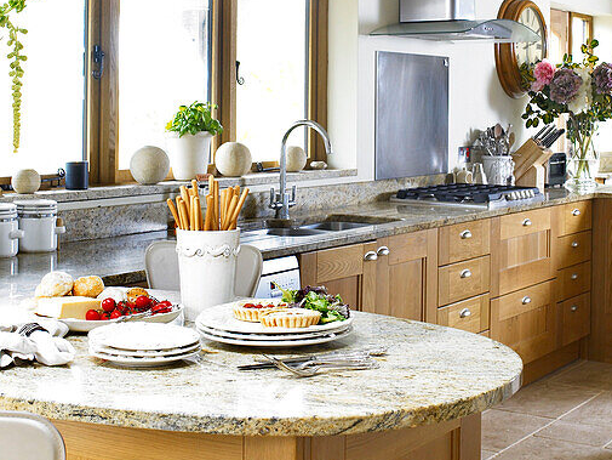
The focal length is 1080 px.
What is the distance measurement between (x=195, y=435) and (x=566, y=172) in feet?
17.8

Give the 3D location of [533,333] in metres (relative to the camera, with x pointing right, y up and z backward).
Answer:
(1.08, -0.48, -5.16)

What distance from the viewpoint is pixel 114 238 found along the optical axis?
3.84 metres

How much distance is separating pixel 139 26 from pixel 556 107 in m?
2.92

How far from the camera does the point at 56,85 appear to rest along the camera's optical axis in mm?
3870

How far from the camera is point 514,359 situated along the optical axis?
191cm

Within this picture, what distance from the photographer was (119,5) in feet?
13.3

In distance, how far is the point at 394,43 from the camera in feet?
17.5

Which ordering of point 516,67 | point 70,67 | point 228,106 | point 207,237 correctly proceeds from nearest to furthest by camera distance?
point 207,237 < point 70,67 < point 228,106 < point 516,67

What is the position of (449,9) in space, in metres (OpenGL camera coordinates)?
(0.70, 1.08, -5.24)

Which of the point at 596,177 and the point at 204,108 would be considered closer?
the point at 204,108

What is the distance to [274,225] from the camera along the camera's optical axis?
13.9 feet

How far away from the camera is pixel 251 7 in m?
4.77

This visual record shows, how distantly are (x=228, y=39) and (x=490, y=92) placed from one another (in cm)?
210

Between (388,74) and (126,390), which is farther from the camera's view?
(388,74)

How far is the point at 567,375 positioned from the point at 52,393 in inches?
161

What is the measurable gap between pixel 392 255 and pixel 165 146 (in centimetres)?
102

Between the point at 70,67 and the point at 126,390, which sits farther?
the point at 70,67

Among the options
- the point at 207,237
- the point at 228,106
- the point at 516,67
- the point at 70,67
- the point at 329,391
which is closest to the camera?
the point at 329,391

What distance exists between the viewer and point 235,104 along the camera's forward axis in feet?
15.3

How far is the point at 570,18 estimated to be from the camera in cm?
735

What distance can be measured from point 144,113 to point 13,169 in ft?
2.30

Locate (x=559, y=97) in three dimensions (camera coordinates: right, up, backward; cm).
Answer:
(143, 75, -607)
